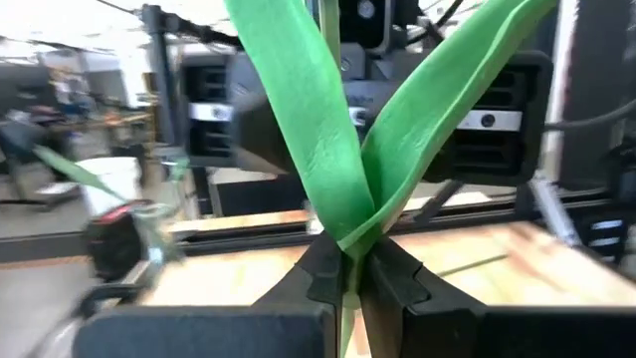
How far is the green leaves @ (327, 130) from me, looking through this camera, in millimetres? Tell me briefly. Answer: The camera sees the green leaves @ (327, 130) at a depth of 82 millimetres.
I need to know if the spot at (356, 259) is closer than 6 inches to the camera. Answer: Yes.
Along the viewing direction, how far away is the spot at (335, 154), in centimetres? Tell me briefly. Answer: The range from the camera to the spot at (335, 154) is 8.3 centimetres.
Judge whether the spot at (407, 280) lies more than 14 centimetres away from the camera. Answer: No.
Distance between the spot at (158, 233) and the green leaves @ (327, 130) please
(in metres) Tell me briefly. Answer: The estimated distance from the green leaves @ (327, 130) to the spot at (158, 233) is 0.474 metres.
